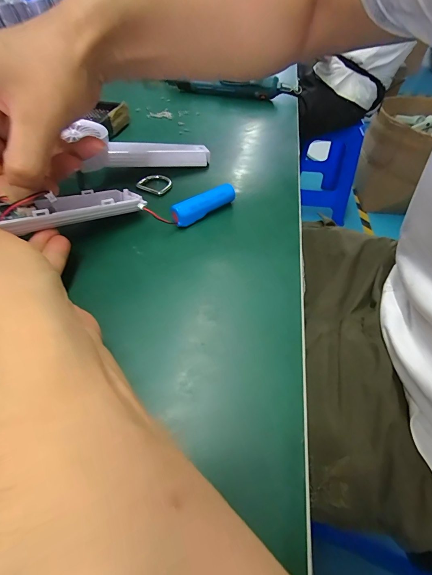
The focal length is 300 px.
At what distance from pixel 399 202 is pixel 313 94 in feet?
2.455

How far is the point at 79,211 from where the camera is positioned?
0.223 metres

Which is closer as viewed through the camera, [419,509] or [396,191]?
[419,509]

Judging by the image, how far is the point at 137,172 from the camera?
12.10 inches

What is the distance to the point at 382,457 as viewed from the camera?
0.277m

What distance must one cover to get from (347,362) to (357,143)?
134.1 centimetres

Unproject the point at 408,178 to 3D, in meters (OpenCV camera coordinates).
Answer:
(0.945, -0.541, 1.389)

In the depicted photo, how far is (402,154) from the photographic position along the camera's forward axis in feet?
4.470

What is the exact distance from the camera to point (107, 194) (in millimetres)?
272

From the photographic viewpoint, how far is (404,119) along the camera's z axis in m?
1.641

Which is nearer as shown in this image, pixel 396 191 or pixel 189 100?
pixel 189 100

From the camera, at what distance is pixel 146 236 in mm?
254

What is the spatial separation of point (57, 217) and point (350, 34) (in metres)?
0.319

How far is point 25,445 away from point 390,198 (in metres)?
1.774

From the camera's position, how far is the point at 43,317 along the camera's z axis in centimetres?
11.6

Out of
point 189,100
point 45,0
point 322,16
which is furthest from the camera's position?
point 45,0

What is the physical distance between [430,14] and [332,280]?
288mm

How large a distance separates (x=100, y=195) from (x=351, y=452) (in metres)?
0.332

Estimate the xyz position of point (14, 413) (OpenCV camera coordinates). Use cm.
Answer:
(-6.0, 3.7, 9.3)

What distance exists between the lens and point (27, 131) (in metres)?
0.169

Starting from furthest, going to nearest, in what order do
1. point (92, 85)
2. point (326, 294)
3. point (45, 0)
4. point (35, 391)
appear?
point (45, 0)
point (326, 294)
point (92, 85)
point (35, 391)

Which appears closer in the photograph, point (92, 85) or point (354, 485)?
point (92, 85)

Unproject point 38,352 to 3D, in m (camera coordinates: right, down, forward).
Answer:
(-0.061, 0.022, 0.106)
